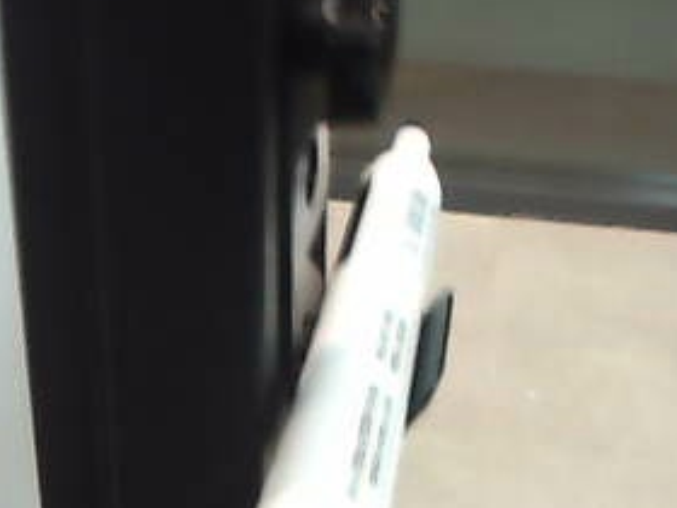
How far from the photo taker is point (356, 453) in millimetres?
128

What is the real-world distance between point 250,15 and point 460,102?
1610mm

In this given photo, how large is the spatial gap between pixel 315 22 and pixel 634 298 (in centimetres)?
171.7

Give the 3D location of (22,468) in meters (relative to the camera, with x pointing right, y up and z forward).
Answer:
(-0.047, -0.031, 0.166)

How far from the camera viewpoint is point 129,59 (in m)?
0.114

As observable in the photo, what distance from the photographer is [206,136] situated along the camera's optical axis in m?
0.117

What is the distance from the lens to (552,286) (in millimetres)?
1776

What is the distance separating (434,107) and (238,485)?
158.5 cm

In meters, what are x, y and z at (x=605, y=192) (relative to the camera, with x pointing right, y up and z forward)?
(0.432, 0.100, 1.776)

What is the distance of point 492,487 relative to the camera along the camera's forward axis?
1369 mm

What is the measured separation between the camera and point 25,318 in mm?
151

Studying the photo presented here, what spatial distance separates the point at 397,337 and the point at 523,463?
1.304 metres

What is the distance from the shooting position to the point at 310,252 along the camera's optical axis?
0.152 meters

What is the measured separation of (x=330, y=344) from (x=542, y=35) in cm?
156.5

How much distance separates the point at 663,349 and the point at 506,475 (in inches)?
15.75

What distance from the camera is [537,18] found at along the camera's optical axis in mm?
1624

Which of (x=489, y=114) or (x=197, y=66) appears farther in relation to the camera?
(x=489, y=114)

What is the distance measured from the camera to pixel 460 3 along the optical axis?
160.8 centimetres

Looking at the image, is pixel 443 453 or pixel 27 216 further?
pixel 443 453

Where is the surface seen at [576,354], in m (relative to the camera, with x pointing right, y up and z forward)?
(0.347, -0.145, 1.621)

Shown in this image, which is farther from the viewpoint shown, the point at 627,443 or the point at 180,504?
the point at 627,443
